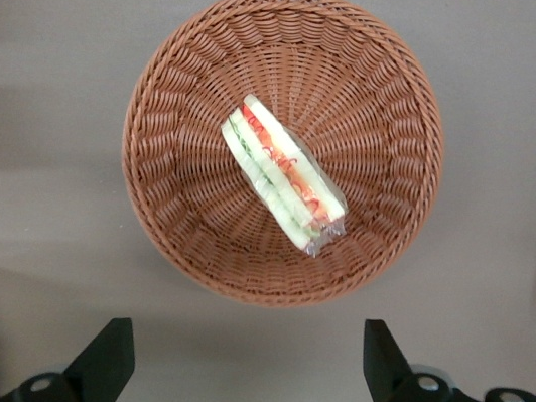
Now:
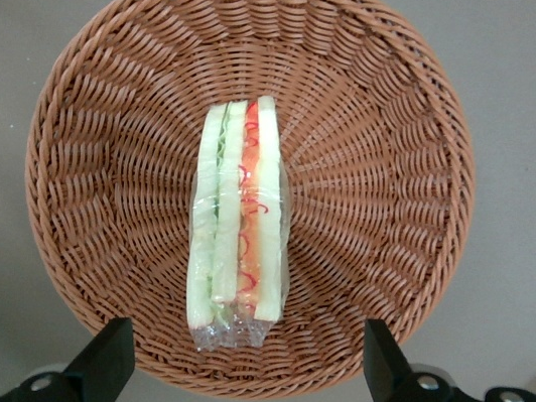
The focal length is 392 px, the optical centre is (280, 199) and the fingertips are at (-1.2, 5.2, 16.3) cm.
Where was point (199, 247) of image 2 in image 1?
[275, 206]
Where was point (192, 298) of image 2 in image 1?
[290, 233]
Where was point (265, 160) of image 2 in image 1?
[275, 134]
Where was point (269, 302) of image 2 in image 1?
[333, 207]
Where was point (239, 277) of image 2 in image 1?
[308, 205]
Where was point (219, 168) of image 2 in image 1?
[253, 158]
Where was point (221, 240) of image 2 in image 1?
[283, 194]
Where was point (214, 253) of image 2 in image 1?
[285, 203]
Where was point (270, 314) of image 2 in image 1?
[338, 213]
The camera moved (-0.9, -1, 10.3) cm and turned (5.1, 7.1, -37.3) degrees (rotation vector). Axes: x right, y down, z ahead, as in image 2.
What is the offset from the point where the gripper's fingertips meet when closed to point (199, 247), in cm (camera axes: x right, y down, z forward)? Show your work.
Same point in image 1: (275, 206)
Lens distortion: small
Without the rotation = (275, 206) rotated by (-5.1, -7.1, 37.3) degrees = (215, 219)
Shift in y = 219 − 247 = -28 px
Pixels from centre = 219 − 199 = 20 px
Depth = (focal length × move down − pixels from centre × move ahead) / shift = (392 × (-1) − 20 × 10.3) / (-28) = (-392 − 206) / (-28) = -598 / (-28) = 21.4 cm
Right of the camera = (x − centre x) × depth / focal length = (199 − 280) × 21.4 / 392 = -4.4 cm
Down from the camera = (y − centre y) × depth / focal length = (247 − 199) × 21.4 / 392 = 2.6 cm
Offset = (right, down, depth) − fingertips = (-4.4, 2.6, 21.4) − (-1.2, 5.2, 16.3) = (-3.2, -2.6, 5.1) cm
Between the fingers? no
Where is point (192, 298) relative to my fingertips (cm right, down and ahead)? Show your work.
Same point in image 1: (290, 233)
Lens distortion: small
Without the rotation = (290, 233) rotated by (-5.1, -7.1, 37.3) degrees = (210, 250)
Shift in y = 250 − 298 = -48 px
Pixels from centre = 250 − 199 = 51 px
Depth = (focal length × move down − pixels from centre × move ahead) / shift = (392 × (-1) − 51 × 10.3) / (-48) = (-392 − 525.3) / (-48) = -917.3 / (-48) = 19.1 cm
Right of the camera = (x − centre x) × depth / focal length = (192 − 280) × 19.1 / 392 = -4.3 cm
Down from the camera = (y − centre y) × depth / focal length = (298 − 199) × 19.1 / 392 = 4.8 cm
Offset = (right, down, depth) − fingertips = (-4.3, 4.8, 19.1) − (-1.2, 5.2, 16.3) = (-3.1, -0.4, 2.8) cm
Between the fingers? no
